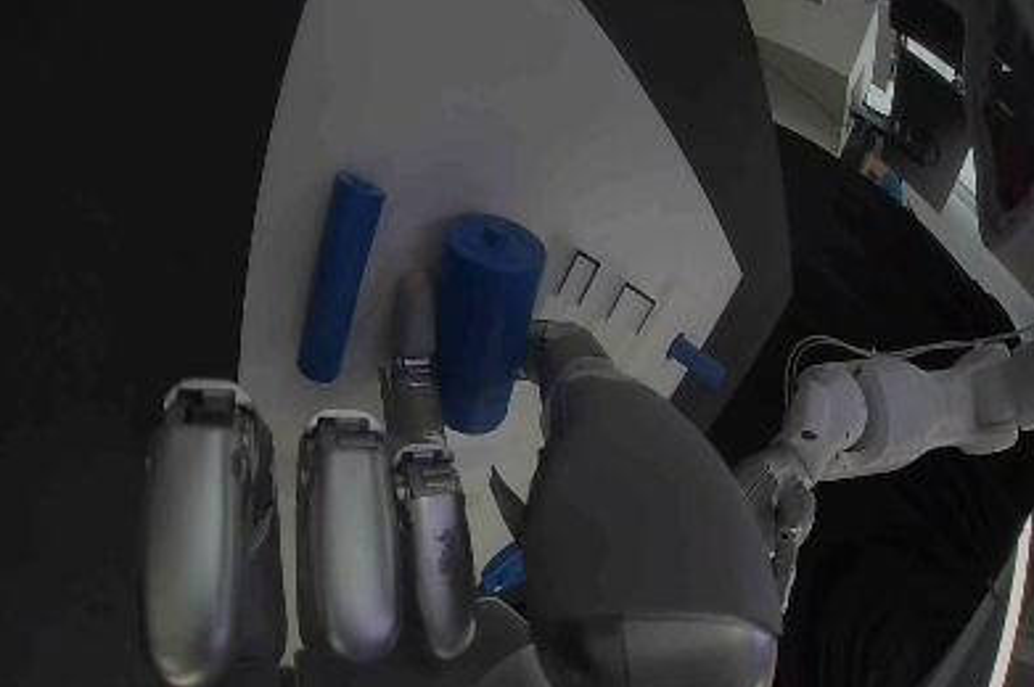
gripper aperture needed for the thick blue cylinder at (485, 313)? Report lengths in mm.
Somewhere near 30 mm.

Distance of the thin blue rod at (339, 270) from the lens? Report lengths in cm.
The thin blue rod at (339, 270) sits about 8.8 cm away.

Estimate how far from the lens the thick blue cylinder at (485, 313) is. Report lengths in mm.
That's 104 mm.

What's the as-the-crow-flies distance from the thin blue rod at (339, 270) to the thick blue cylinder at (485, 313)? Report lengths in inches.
They're about 1.7 in apart.

